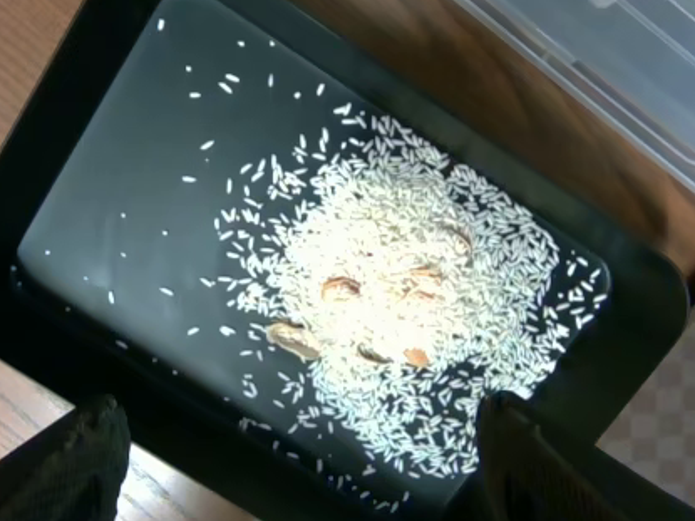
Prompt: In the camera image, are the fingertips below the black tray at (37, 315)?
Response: Yes.

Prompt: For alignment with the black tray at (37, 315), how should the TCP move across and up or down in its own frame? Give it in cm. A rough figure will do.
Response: Go 13 cm left and 8 cm down.

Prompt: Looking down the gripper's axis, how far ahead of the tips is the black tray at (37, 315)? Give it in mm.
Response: Approx. 146 mm.

